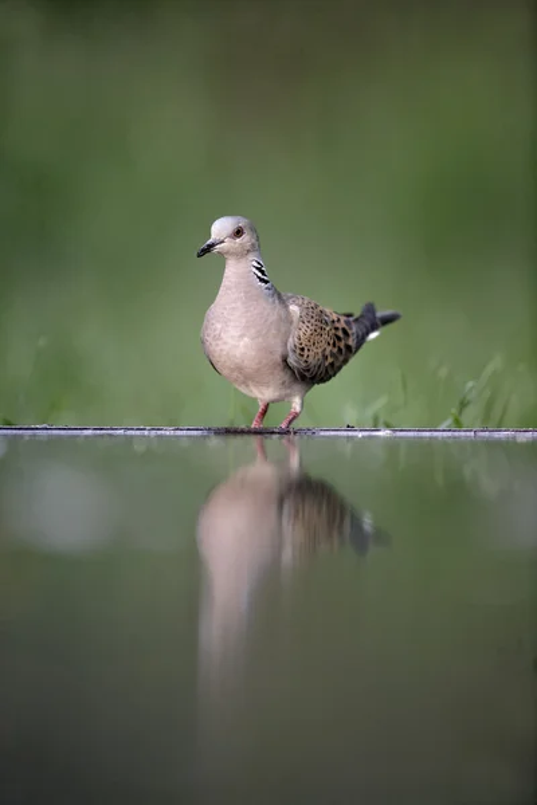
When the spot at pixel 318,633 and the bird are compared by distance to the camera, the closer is the spot at pixel 318,633.
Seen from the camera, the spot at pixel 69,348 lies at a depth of 1.73 metres.
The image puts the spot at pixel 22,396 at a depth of 1.65 metres.
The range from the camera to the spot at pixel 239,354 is 1.29 metres.
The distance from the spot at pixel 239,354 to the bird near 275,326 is 0.04 metres.
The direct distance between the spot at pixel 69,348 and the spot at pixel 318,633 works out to 1.14 metres.
